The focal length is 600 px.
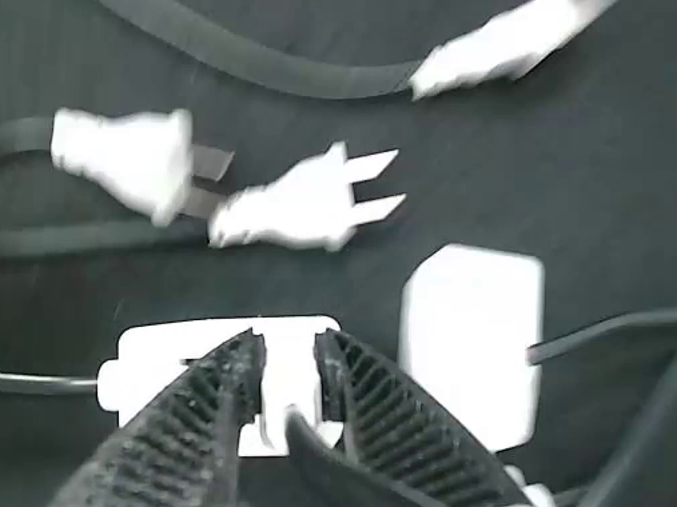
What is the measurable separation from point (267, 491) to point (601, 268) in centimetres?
12.0

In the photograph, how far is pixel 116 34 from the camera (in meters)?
0.191

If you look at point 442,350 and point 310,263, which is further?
point 310,263

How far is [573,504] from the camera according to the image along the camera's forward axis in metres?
0.172

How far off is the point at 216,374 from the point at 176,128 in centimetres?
8.0

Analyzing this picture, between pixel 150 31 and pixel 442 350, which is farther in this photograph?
pixel 150 31

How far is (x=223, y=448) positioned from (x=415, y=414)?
0.033m

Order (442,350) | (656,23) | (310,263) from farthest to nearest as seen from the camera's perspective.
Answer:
(656,23) → (310,263) → (442,350)

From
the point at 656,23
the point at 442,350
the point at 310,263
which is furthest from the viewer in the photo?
the point at 656,23

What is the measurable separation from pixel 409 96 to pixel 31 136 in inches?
4.55

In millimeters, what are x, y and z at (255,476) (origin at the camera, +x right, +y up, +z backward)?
(-23, -62, -168)

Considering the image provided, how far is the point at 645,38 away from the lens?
0.673 ft

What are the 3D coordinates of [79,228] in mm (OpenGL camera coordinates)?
(-76, 7, -178)

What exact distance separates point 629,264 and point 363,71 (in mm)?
103

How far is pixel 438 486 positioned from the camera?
0.286ft

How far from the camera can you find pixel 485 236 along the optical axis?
0.615 ft

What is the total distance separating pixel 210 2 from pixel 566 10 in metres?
0.114

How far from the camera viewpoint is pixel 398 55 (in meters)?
0.197

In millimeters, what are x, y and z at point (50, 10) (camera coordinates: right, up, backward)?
(-89, 76, -191)

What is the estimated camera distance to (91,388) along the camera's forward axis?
0.170m

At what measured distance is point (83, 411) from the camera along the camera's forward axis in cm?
16.8

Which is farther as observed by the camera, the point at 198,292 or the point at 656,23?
the point at 656,23

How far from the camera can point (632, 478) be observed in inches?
6.95
